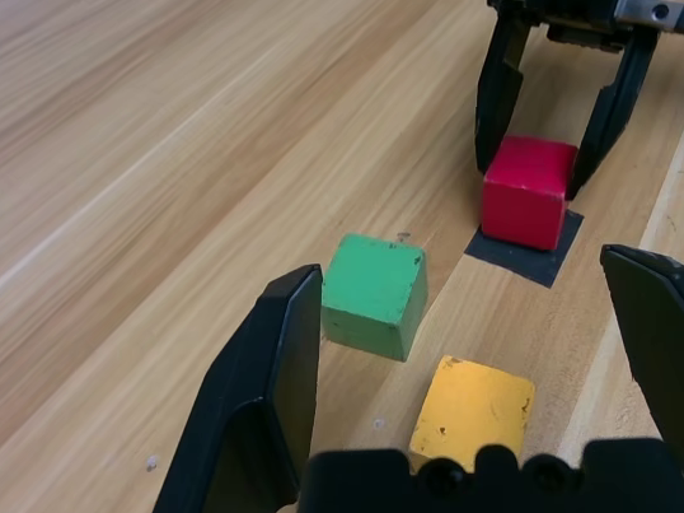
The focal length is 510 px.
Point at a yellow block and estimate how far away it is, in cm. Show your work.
Location: (473, 409)
Edge pixels: (421, 407), (523, 442)
Apparent size = sqrt((523 - 421)^2 + (442 - 407)^2) = 108 px
Actual size: about 3.9 cm
Distance = focal length * actual size / apparent size = 510 * 3.9 / 108 = 18.4 cm
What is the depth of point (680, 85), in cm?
34.3
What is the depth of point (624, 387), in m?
0.23
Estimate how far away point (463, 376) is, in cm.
19.6
